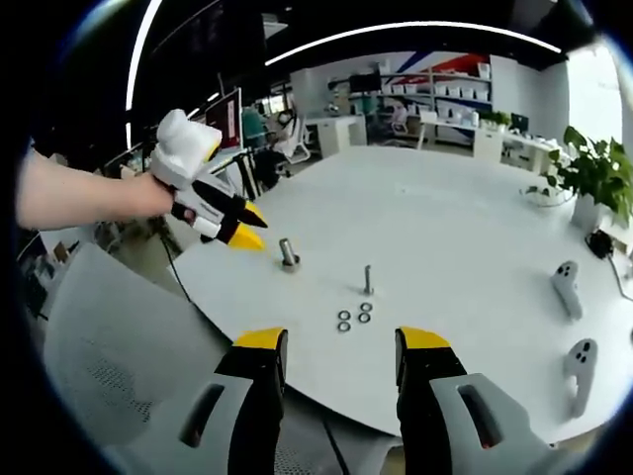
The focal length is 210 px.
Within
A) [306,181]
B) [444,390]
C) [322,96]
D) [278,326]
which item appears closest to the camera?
[444,390]

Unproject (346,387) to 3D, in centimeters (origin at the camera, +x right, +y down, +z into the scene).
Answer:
(1.6, 18.2, 20.7)

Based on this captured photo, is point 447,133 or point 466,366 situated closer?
point 466,366

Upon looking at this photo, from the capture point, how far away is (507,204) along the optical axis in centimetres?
47.8

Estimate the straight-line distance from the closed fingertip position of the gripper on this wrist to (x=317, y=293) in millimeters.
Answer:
219

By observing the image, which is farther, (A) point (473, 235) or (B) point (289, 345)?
(A) point (473, 235)

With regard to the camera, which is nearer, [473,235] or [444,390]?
[444,390]

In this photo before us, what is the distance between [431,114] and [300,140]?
5.980 feet

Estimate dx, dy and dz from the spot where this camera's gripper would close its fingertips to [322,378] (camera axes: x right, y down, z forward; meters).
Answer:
(-0.024, 0.122, 0.093)

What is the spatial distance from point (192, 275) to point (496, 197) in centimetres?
90.0

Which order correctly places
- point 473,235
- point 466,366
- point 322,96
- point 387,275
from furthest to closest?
1. point 322,96
2. point 473,235
3. point 387,275
4. point 466,366

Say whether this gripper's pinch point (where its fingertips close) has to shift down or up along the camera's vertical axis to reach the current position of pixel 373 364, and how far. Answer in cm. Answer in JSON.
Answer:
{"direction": "down", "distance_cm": 10.6}

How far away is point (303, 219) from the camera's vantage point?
0.547m

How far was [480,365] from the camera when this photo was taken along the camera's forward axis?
18.5 cm

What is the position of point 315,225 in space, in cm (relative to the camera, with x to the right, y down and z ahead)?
(-4.4, -3.0, 51.4)

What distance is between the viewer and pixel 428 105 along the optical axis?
4025 mm

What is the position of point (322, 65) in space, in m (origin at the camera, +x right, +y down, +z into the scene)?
(-0.294, -4.925, 4.519)

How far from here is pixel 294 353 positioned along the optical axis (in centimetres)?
25.4

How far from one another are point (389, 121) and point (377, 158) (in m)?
3.800

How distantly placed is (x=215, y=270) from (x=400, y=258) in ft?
1.313

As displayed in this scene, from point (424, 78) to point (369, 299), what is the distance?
5.682 m

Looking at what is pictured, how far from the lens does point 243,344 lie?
82 mm

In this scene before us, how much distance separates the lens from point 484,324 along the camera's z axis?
0.762 feet

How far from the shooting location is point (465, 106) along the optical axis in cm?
347.8

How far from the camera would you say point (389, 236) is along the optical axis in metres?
0.438

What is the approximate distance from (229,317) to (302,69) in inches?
263.52

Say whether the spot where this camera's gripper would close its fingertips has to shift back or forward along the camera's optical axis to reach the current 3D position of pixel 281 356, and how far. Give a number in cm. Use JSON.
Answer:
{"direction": "back", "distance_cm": 4.4}
